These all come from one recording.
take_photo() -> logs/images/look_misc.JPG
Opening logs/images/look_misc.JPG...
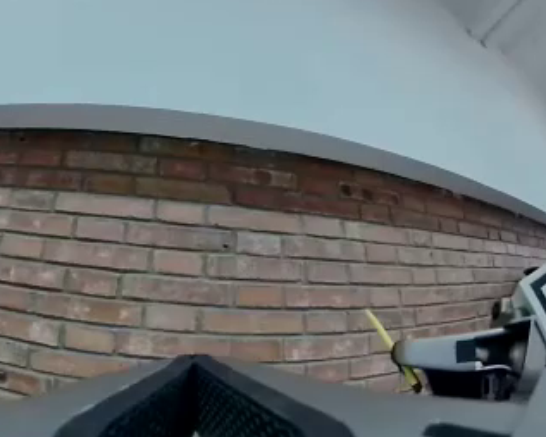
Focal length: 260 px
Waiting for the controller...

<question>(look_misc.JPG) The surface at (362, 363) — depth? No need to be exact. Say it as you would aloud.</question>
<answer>sixty-two centimetres</answer>
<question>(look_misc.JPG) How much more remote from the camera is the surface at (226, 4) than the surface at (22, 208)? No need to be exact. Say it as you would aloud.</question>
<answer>twenty-four centimetres</answer>
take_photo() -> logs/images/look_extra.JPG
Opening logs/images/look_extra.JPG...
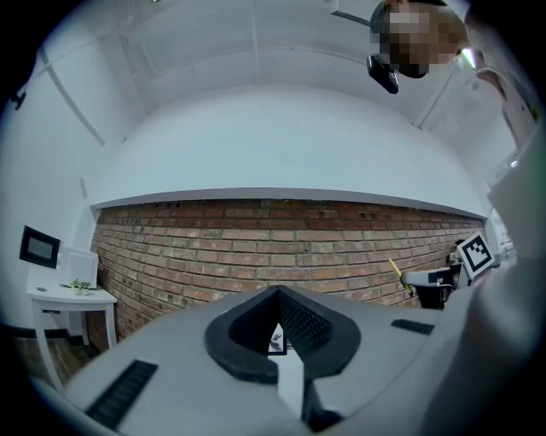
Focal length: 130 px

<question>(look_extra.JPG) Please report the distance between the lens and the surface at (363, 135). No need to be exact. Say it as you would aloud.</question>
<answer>seventy centimetres</answer>
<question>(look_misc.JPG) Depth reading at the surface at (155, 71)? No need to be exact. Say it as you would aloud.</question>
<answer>forty-nine centimetres</answer>
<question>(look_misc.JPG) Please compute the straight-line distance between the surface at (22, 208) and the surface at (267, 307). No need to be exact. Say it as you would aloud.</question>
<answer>sixty-one centimetres</answer>
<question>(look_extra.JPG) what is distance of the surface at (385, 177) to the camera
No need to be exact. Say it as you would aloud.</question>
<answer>fifty-six centimetres</answer>
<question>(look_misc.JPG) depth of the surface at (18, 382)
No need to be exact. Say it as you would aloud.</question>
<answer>thirty centimetres</answer>
